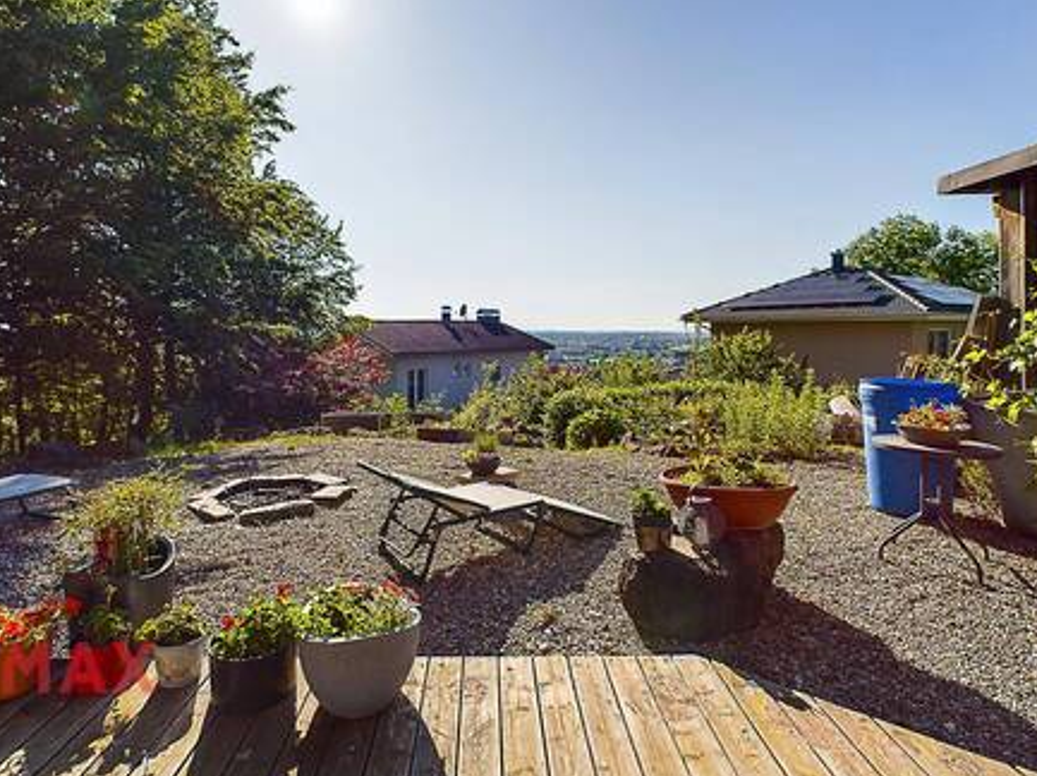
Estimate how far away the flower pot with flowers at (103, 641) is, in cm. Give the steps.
Edge pixels: (98, 602), (98, 696)
Actual size ~ 34.5 cm
Apparent size = 696 - 602 = 94 px
Focal length ~ 630 px
Distance from the camera = focal length * actual size / apparent size = 630 * 34.5 / 94 = 231.2 cm
